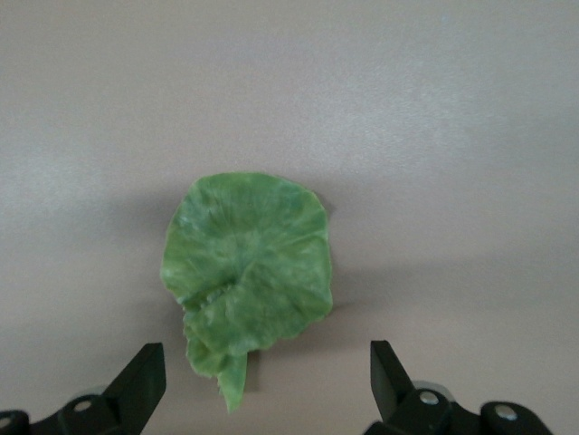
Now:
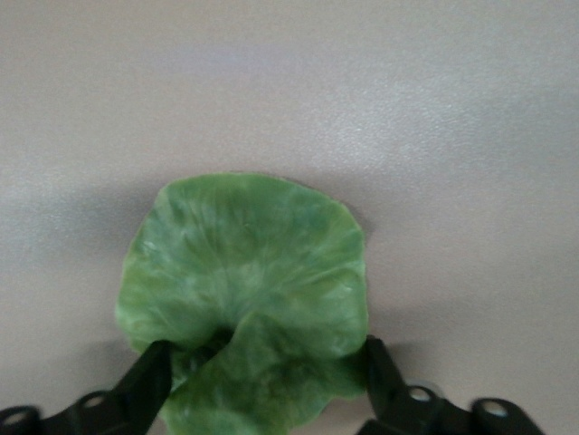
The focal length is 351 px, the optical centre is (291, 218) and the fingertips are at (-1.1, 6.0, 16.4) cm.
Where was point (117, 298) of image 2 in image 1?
[161, 253]
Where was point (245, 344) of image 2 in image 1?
[248, 283]
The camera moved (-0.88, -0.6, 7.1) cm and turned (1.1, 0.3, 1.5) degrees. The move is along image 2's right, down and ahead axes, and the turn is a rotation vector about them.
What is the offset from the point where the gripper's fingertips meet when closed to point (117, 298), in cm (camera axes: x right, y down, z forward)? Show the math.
In image 1: (161, 253)
Lens distortion: small
With the camera's turn undone = (161, 253) rotated by (-1.1, -0.3, -1.5) degrees = (160, 263)
Disparity in x = 160 - 117 = 43 px
Pixels from centre = 160 - 291 = -131 px
Depth = (focal length * move right - pixels from centre * move ahead) / disparity = (351 * (-0.88) - (-131) * 7.1) / 43 = (-308.88 - (-930.1)) / 43 = 621.22 / 43 = 14.4 cm
Right of the camera = (x - centre x) * depth / focal length = (117 - 291) * 14.4 / 351 = -7.1 cm
Down from the camera = (y - centre y) * depth / focal length = (298 - 218) * 14.4 / 351 = 3.3 cm
From the fingertips = (right, down, depth) - fingertips = (-7.1, 3.3, 14.4) - (-1.1, 6.0, 16.4) = (-6.0, -2.7, -2.0) cm
If I closed now, would that point be between the fingertips? no
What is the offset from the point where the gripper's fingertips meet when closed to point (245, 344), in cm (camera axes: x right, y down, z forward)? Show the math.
In image 1: (248, 283)
Lens distortion: small
With the camera's turn undone = (248, 283) rotated by (-1.1, -0.3, -1.5) degrees = (248, 291)
Disparity in y = 291 - 344 = -53 px
Pixels from centre = 291 - 218 = 73 px
Depth = (focal length * move down - pixels from centre * move ahead) / disparity = (351 * (-0.6) - 73 * 7.1) / (-53) = (-210.6 - 518.3) / (-53) = -728.9 / (-53) = 13.8 cm
Right of the camera = (x - centre x) * depth / focal length = (245 - 291) * 13.8 / 351 = -1.8 cm
Down from the camera = (y - centre y) * depth / focal length = (344 - 218) * 13.8 / 351 = 5.0 cm
From the fingertips = (right, down, depth) - fingertips = (-1.8, 5.0, 13.8) - (-1.1, 6.0, 16.4) = (-0.7, -1.0, -2.6) cm
If I closed now, would that point be between the fingertips? maybe
